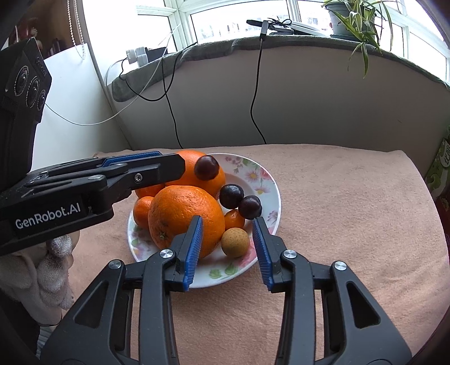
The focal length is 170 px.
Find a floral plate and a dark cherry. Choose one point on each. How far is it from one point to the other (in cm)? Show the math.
Floral plate: pixel (269, 182), depth ≈ 18.7 cm
Dark cherry: pixel (207, 167), depth ≈ 16.6 cm
Difference in the image plane ≈ 6.8 cm
Depth difference = 18.7 − 16.6 = 2.1 cm
Straight-line distance = √(difference in the image plane² + depth difference²) = √(6.8² + 2.1²) = 7.1 cm
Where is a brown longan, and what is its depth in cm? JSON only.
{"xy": [234, 242], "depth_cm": 13.2}
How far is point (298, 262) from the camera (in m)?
0.069
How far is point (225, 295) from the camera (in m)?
0.134
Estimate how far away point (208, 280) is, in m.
0.124
